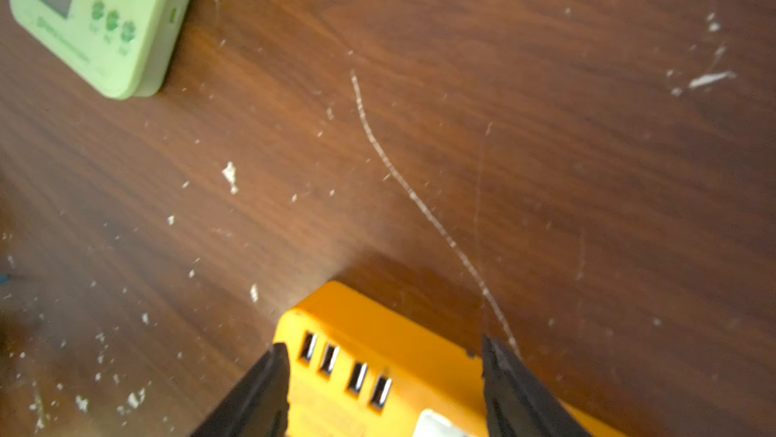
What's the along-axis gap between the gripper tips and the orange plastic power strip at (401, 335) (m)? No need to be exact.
0.02 metres
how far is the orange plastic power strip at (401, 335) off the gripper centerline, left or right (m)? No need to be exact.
Right 0.01 metres
